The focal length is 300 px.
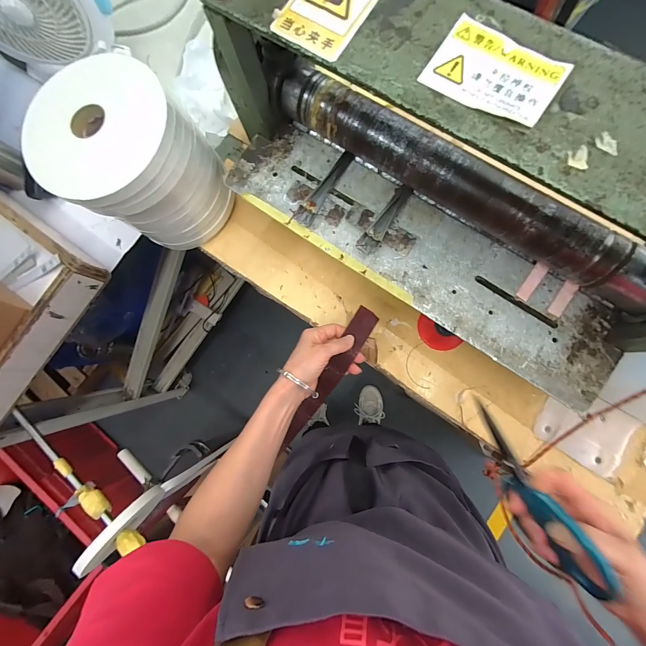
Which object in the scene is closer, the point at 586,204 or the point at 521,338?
the point at 586,204

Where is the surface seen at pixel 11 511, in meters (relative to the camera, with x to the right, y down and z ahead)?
(-1.130, 0.685, 1.083)

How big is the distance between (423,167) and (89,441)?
4.737 feet

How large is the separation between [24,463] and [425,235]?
126.5 centimetres

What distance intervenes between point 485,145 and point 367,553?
1.059ft

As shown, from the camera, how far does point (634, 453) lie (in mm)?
390

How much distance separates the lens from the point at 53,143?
1.031ft

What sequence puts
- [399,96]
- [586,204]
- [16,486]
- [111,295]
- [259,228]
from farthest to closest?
[16,486] > [111,295] > [259,228] > [399,96] > [586,204]

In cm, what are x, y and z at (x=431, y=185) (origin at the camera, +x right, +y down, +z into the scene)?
(12.0, -15.3, 33.2)

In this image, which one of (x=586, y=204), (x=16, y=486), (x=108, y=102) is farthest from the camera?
(x=16, y=486)

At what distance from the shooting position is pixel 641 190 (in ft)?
0.657

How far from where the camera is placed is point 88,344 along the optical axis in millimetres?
812

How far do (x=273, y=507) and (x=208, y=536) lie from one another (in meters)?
0.221

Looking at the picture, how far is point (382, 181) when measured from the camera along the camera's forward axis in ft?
1.249

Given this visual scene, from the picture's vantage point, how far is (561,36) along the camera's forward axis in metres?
0.218

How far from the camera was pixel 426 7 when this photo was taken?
232 millimetres

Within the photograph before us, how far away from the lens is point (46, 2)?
19.03 inches

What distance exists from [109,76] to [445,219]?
1.305 ft

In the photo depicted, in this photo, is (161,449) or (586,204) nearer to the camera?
(586,204)

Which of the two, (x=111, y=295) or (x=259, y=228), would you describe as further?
(x=111, y=295)

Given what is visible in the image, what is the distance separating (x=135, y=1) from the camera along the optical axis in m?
0.648

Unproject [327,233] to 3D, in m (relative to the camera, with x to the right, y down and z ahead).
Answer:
(0.006, -0.115, 0.381)

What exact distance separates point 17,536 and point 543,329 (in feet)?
5.568
